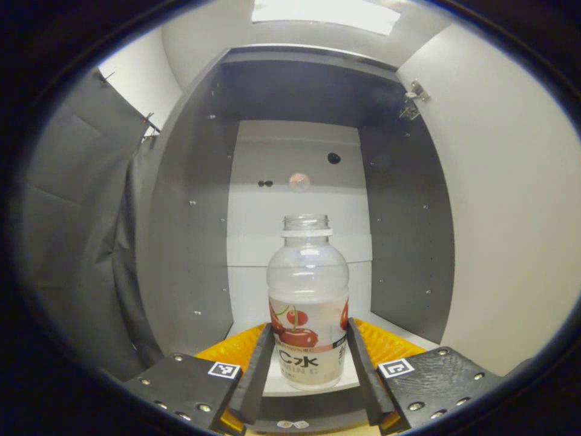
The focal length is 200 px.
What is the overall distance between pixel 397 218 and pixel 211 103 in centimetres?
44.1

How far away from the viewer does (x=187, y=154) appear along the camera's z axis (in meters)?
0.214

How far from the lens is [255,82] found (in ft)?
1.129

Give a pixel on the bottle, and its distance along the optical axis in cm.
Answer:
(308, 303), 11.0 cm

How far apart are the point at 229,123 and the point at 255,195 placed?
21.5 centimetres

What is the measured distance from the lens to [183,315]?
0.577 feet

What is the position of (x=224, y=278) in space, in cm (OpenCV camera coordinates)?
(-14.5, 14.8, 38.3)

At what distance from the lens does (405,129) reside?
0.311 m

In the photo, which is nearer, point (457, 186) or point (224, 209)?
point (457, 186)

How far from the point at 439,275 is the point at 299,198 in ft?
1.198

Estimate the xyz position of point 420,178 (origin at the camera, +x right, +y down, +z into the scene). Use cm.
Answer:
(23.3, -8.3, 28.7)

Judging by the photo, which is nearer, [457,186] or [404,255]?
[457,186]

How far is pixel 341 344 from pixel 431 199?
28.7 centimetres

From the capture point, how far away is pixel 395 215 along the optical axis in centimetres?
37.2

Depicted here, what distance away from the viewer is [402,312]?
1.009ft

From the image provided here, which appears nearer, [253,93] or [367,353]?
[367,353]

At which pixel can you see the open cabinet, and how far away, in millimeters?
(192, 242), 243 millimeters

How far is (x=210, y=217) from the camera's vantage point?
328 mm

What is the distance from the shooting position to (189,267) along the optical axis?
0.224 metres
